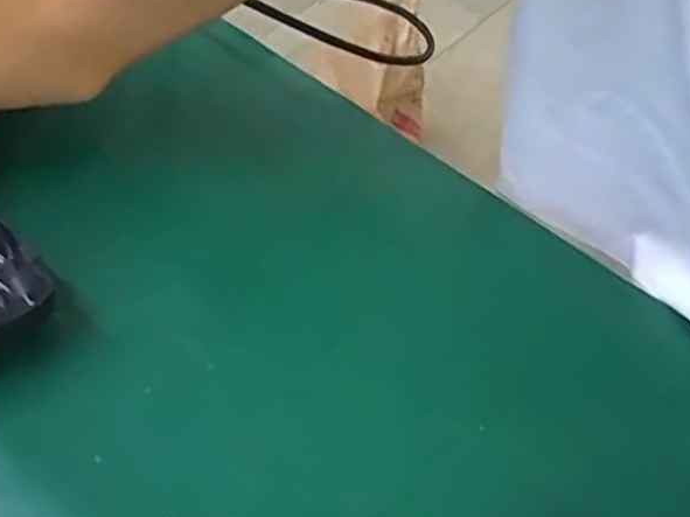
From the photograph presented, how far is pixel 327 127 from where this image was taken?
0.401 meters

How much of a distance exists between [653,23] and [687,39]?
0.012 metres

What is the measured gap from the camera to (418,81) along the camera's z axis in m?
1.203

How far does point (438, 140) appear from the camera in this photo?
131.9 centimetres

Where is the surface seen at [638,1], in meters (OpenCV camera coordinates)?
(0.089, -0.078, 0.248)

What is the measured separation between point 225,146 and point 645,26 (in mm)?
204

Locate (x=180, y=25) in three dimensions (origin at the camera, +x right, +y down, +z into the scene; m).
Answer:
(-0.067, -0.092, 0.294)

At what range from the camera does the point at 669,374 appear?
1.097 ft

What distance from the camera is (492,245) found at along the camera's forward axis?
1.260ft

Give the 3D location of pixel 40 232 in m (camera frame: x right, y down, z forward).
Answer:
(-0.130, -0.011, 0.295)

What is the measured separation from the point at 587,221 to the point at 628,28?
0.124 metres

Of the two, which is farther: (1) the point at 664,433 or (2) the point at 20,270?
(1) the point at 664,433

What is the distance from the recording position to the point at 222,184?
364 millimetres

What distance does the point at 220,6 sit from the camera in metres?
0.294

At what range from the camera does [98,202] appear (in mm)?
326

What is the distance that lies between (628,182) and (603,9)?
0.092 m

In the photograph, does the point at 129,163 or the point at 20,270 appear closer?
the point at 20,270

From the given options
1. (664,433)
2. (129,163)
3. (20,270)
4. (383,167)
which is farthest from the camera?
(383,167)

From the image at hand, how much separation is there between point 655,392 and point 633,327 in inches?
1.36

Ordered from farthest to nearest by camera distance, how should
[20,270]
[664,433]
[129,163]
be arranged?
[129,163], [664,433], [20,270]

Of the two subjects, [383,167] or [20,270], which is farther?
[383,167]

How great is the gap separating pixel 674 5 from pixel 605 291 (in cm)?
15.8

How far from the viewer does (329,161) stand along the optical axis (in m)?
0.392
